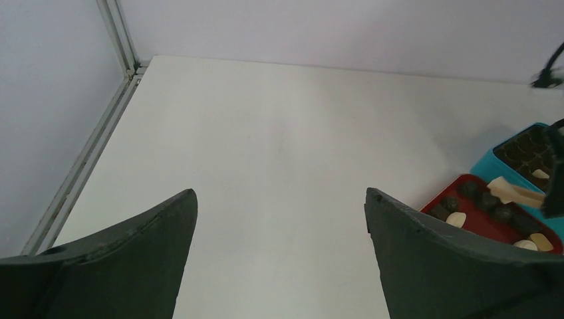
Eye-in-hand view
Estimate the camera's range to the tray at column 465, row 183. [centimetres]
Close to 47.6 cm.
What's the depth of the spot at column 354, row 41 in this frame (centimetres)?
Somewhere near 64.5 cm.
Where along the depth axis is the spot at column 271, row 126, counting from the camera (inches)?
It's 21.5 in away.
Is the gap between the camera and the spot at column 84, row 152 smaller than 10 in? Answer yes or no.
no
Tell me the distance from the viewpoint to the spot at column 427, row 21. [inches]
I'd estimate 24.1 in.
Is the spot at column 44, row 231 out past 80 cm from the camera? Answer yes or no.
no
